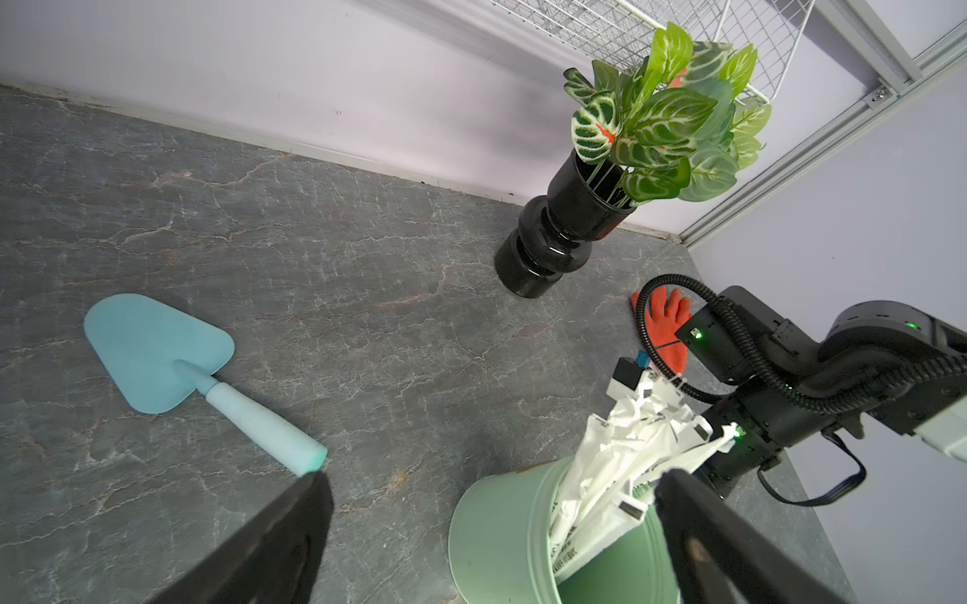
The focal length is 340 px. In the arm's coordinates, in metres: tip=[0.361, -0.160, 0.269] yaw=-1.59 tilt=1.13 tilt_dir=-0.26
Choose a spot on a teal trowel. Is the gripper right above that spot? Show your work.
Teal trowel: pixel (162, 351)
Spot straight below the gripper: (351, 527)
Offset right in the picture ≈ -0.170 m
Offset up in the picture ≈ 0.109 m
Picture right, in the arm's axes = (cos(yaw), sin(yaw)) = (cos(-1.59), sin(-1.59)) = (-0.019, -1.000)
Picture up, in the arm's axes = (-sin(yaw), cos(yaw)) = (1.000, -0.019)
Move = offset right * picture right + offset up * picture up = -0.170 * (-0.019, -1.000) + 0.109 * (1.000, -0.019) = (0.112, 0.168) m
Target = tip + move = (0.361, -0.160) + (0.112, 0.168) = (0.473, 0.008) m
Distance to move = sqrt(0.112^2 + 0.168^2) = 0.202 m
Lined up (within 0.02 m)? 0.202 >= 0.02, so no
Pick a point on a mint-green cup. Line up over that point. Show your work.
Mint-green cup: pixel (501, 514)
Spot straight below the gripper: (351, 527)
Offset right in the picture ≈ 0.088 m
Offset up in the picture ≈ 0.006 m
Picture right, in the arm's axes = (cos(yaw), sin(yaw)) = (cos(-1.59), sin(-1.59)) = (-0.019, -1.000)
Picture up, in the arm's axes = (-sin(yaw), cos(yaw)) = (1.000, -0.019)
Move = offset right * picture right + offset up * picture up = 0.088 * (-0.019, -1.000) + 0.006 * (1.000, -0.019) = (0.004, -0.088) m
Target = tip + move = (0.361, -0.160) + (0.004, -0.088) = (0.365, -0.248) m
Distance to move = sqrt(0.004^2 + (-0.088)^2) = 0.088 m
Lined up to begin with (within 0.02 m)? 0.088 >= 0.02, so no
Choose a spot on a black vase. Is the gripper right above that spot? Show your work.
Black vase: pixel (565, 219)
Spot straight below the gripper: (351, 527)
Offset right in the picture ≈ 0.143 m
Offset up in the picture ≈ 0.262 m
Picture right, in the arm's axes = (cos(yaw), sin(yaw)) = (cos(-1.59), sin(-1.59)) = (-0.019, -1.000)
Picture up, in the arm's axes = (-sin(yaw), cos(yaw)) = (1.000, -0.019)
Move = offset right * picture right + offset up * picture up = 0.143 * (-0.019, -1.000) + 0.262 * (1.000, -0.019) = (0.259, -0.148) m
Target = tip + move = (0.361, -0.160) + (0.259, -0.148) = (0.620, -0.308) m
Distance to move = sqrt(0.259^2 + (-0.148)^2) = 0.298 m
Lined up (within 0.02 m)? 0.298 >= 0.02, so no
